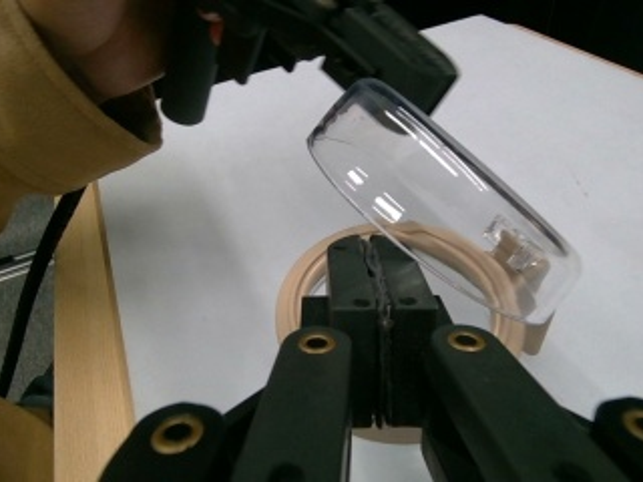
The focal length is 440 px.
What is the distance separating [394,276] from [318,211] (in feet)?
0.761

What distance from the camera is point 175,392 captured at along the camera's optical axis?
22.5cm

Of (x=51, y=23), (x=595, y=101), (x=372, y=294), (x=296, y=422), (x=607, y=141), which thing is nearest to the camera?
(x=296, y=422)

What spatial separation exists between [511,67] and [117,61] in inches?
15.89

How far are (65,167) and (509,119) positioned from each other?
0.347 m

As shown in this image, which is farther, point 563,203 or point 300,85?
point 300,85

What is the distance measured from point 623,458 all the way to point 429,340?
0.094 ft

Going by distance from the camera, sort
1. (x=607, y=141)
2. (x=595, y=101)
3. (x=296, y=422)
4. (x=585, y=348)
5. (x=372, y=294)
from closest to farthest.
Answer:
(x=296, y=422) < (x=372, y=294) < (x=585, y=348) < (x=607, y=141) < (x=595, y=101)

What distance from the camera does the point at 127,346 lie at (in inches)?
9.70

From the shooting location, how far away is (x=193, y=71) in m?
0.212

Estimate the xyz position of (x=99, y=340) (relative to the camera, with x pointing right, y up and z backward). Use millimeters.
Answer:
(-129, -58, -255)

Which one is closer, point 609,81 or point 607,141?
point 607,141

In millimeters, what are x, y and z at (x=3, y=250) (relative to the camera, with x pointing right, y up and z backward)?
(-883, -25, -1218)

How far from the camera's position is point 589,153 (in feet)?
1.120

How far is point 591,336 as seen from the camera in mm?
228

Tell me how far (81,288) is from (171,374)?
0.333 ft

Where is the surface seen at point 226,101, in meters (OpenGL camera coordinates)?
(-0.098, 0.144, -0.450)

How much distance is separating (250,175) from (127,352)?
168mm

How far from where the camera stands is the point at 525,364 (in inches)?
8.68

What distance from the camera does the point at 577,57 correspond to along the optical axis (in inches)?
18.26

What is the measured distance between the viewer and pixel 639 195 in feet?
0.990

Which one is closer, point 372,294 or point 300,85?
point 372,294

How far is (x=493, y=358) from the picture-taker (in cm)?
6.4
